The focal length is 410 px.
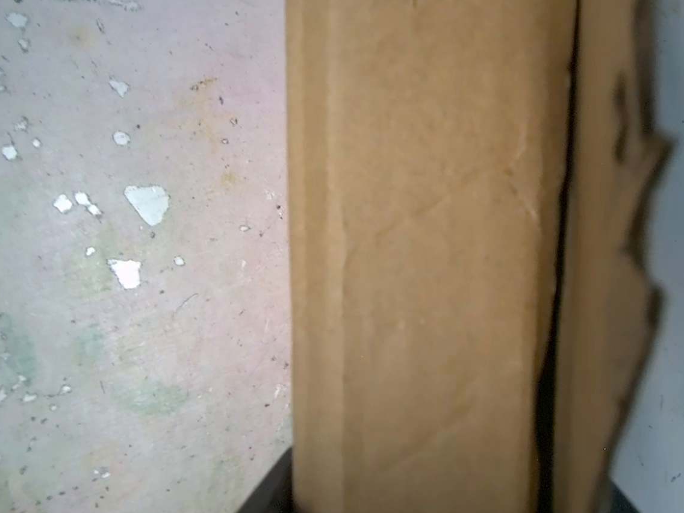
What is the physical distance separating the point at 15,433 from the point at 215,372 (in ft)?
0.318

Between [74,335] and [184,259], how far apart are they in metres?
0.063

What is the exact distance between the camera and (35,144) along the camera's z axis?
23.0 centimetres

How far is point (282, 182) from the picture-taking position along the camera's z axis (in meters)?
0.231

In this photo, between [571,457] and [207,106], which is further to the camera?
[207,106]

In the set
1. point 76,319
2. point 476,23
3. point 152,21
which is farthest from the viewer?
point 76,319

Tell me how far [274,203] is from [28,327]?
0.131 m

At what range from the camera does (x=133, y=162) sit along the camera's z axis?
9.09 inches

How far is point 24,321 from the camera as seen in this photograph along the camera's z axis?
0.242 meters

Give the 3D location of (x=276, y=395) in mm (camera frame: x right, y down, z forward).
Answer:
(-33, 73, 247)

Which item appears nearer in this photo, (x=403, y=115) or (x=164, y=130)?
(x=403, y=115)

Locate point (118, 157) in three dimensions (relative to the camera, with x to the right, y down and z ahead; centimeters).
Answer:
(-10.8, -4.7, 23.1)

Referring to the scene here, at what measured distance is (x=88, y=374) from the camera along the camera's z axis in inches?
9.68

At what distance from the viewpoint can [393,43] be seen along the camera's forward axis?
0.064 meters

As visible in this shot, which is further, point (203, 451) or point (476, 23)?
point (203, 451)

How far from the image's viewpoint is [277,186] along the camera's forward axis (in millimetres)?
232

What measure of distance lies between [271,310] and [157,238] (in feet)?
0.220

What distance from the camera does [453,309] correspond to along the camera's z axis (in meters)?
0.066

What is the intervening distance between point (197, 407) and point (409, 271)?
0.214 meters

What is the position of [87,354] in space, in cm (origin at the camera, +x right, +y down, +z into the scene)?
(-12.6, 4.6, 24.4)

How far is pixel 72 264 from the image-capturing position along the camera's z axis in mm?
238

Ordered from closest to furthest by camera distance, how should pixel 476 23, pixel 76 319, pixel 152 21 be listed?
pixel 476 23, pixel 152 21, pixel 76 319

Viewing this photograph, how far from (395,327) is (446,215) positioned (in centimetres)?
1.9
